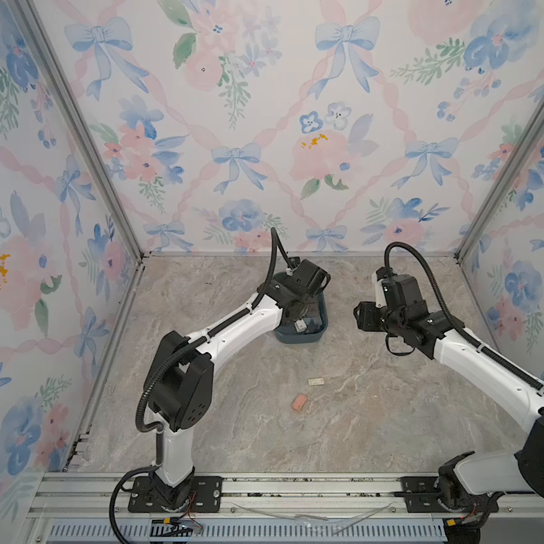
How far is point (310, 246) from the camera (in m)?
1.245
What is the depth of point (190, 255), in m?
1.225
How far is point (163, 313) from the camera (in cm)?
106.6
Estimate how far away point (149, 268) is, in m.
1.197
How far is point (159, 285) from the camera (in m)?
1.135
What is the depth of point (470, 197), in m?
1.081
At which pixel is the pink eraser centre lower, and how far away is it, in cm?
(300, 399), 88.9 cm
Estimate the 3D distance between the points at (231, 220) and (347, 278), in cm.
44.5
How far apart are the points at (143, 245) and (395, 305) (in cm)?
94.1
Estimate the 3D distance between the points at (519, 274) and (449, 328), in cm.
57.3
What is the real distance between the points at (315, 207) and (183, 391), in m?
0.797
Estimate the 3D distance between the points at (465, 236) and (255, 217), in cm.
74.2
